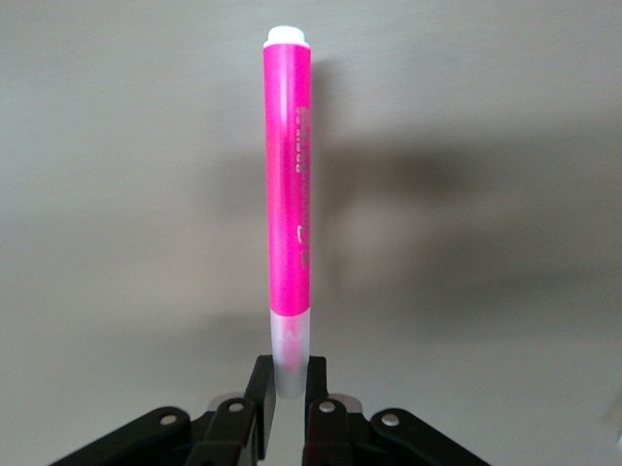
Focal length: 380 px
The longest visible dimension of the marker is 13 cm.
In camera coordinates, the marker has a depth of 12 cm.
